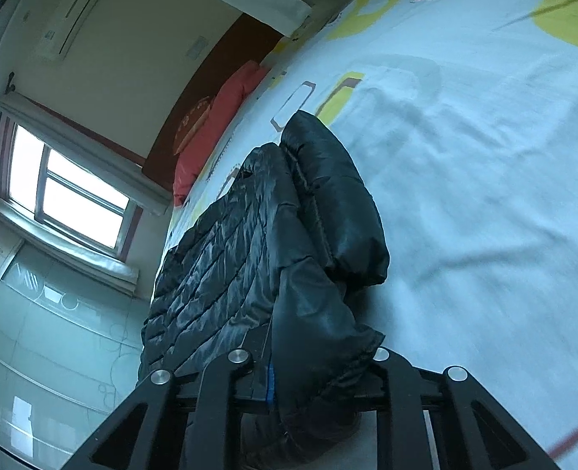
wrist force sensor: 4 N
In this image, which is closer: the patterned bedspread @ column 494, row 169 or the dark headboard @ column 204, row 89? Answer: the patterned bedspread
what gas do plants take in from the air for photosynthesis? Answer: carbon dioxide
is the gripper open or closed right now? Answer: closed on the dark fabric
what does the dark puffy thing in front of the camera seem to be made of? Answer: it looks like a shiny quilted synthetic fabric, maybe nylon.
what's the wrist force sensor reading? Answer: 4 N
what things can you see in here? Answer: gripper, dark quilted fabric item, bed, red pillow, window
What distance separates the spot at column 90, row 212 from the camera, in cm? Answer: 199.0 cm
